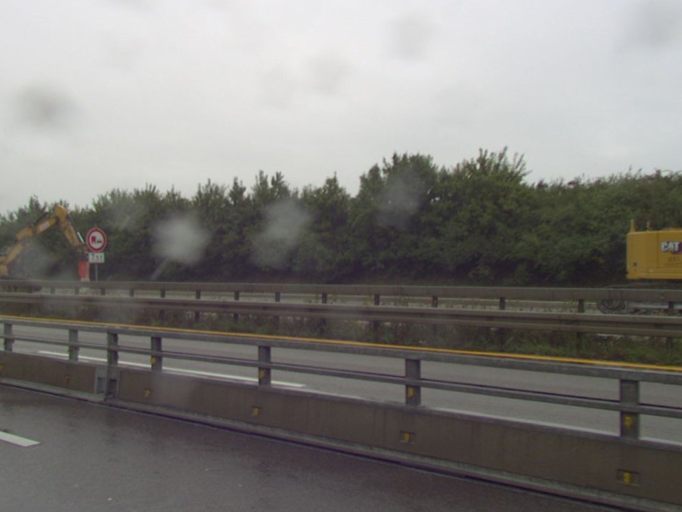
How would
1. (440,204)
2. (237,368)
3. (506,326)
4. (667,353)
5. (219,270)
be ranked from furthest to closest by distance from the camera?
(219,270)
(440,204)
(506,326)
(667,353)
(237,368)

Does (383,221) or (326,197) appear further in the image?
(326,197)

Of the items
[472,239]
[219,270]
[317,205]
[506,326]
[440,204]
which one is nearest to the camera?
[506,326]

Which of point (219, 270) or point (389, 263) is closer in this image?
point (389, 263)

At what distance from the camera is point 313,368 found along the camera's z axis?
33.8 feet

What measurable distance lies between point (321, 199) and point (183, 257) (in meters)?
12.8

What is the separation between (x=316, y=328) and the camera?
51.5 ft

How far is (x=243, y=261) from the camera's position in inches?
1899

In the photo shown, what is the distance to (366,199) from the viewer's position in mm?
41813

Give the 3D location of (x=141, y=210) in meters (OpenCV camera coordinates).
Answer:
(-16.37, -3.61, 54.86)

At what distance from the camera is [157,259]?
52.6m

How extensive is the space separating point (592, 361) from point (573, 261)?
25.5 meters

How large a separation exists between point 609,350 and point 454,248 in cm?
2745

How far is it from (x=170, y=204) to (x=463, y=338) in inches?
1764

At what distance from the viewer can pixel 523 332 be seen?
42.9 feet

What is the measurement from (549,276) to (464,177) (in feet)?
25.5

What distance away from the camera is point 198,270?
50.2 meters

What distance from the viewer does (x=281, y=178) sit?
5065 cm

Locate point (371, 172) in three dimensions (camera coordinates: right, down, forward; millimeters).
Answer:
(1817, -5117, 43828)

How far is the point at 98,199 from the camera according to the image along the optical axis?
58.6 meters

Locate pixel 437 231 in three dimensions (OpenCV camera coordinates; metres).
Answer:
(5.63, -1.41, 42.30)

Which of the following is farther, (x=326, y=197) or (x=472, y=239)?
(x=326, y=197)

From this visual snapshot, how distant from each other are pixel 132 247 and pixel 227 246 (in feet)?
34.3
